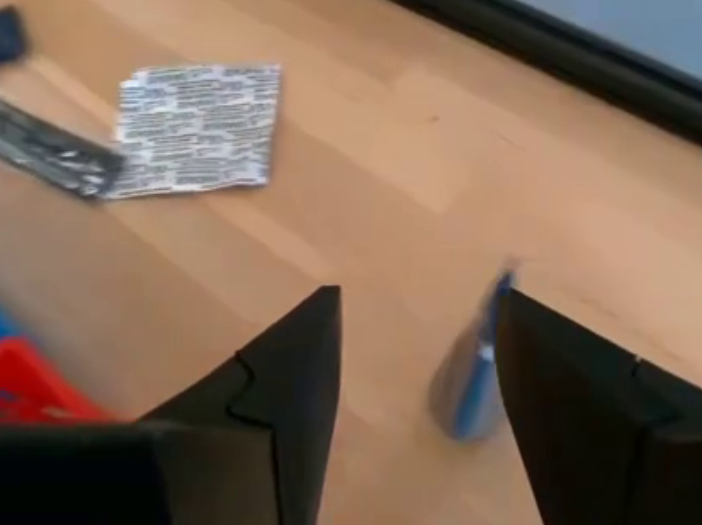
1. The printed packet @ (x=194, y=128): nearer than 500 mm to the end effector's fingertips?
yep
